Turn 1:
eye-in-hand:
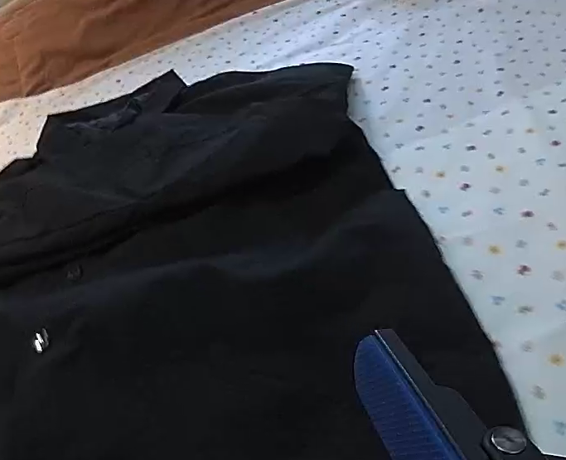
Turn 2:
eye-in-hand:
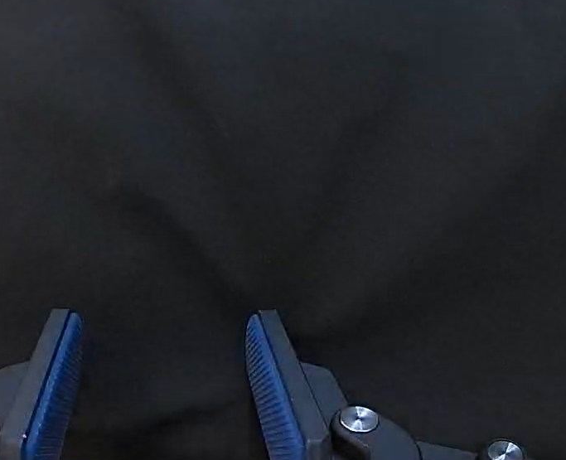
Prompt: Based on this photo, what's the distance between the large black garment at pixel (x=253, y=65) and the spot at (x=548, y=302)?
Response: 4.3 inches

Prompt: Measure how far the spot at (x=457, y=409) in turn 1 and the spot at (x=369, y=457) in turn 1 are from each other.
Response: 5.2 inches

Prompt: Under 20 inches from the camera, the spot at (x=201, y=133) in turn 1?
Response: yes

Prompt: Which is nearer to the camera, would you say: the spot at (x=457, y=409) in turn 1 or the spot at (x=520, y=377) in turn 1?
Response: the spot at (x=457, y=409) in turn 1

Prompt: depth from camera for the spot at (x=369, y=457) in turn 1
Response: 8.1 inches

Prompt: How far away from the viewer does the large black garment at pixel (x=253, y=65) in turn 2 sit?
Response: 6.0 inches

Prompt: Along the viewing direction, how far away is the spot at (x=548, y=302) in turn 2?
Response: 5.2 inches

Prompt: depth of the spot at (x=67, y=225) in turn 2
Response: 5.4 inches

